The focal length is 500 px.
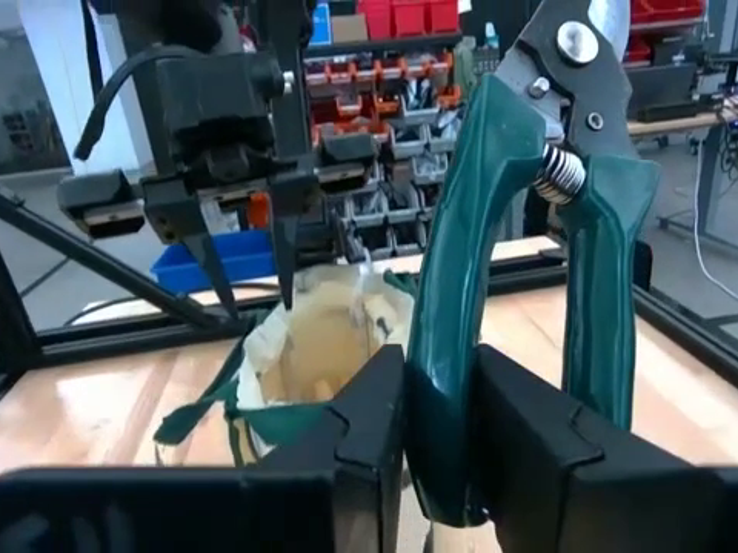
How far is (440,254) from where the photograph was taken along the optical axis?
98 millimetres

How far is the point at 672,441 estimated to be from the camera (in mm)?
385

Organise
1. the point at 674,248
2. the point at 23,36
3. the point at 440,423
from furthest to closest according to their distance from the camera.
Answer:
the point at 23,36, the point at 674,248, the point at 440,423

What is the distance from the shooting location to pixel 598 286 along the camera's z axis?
0.350ft

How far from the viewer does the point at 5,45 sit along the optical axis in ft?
14.642

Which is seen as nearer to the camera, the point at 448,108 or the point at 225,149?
the point at 225,149

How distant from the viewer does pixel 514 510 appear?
0.075 m

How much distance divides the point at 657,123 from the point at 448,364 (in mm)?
2537

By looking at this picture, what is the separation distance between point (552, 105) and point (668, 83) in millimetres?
2630

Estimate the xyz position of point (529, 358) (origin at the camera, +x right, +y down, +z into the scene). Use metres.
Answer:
(0.168, 0.086, 0.514)

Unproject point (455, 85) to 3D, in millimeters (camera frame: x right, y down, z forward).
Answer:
(383, -841, 2175)

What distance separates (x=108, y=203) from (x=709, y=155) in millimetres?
3022

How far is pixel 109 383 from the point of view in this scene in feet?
1.845

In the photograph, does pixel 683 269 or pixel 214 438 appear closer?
pixel 214 438

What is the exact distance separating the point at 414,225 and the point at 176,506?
7.565 feet

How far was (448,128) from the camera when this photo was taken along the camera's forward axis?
6.972ft

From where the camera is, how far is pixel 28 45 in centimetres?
449.5

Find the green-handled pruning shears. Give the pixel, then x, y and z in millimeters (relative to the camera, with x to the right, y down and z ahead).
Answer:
(465, 254), at (19, -4, 97)
